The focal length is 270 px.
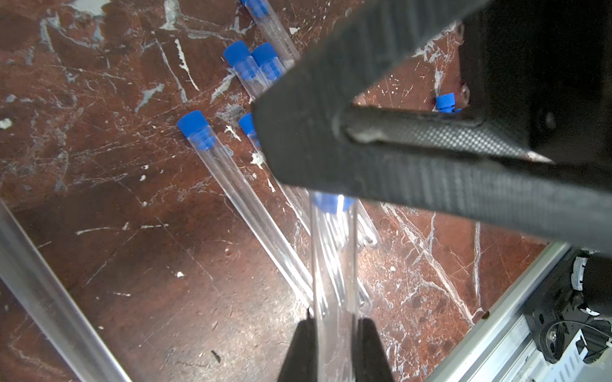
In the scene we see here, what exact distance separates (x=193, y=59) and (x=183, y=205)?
0.088 metres

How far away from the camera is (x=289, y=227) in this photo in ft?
0.652

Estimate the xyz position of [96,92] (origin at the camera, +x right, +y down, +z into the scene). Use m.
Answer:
(-0.118, -0.053, 0.169)

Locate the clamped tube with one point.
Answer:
(333,266)

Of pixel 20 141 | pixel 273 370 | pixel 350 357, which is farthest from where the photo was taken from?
pixel 273 370

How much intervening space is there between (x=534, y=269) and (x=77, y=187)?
1.308ft

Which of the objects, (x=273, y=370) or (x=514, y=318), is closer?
(x=273, y=370)

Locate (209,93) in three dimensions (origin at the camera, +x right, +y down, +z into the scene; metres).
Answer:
(-0.062, -0.060, 0.186)

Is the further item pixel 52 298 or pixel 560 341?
pixel 560 341

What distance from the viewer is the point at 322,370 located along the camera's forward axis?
8.3 centimetres

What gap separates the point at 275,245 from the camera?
0.195 metres

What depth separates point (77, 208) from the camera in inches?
6.55

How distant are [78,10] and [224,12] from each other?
0.257 ft

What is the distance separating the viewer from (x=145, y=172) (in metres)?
0.175

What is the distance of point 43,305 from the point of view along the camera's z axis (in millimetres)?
162

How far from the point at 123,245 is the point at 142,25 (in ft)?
0.406

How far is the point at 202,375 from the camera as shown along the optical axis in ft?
0.600

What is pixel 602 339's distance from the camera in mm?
301
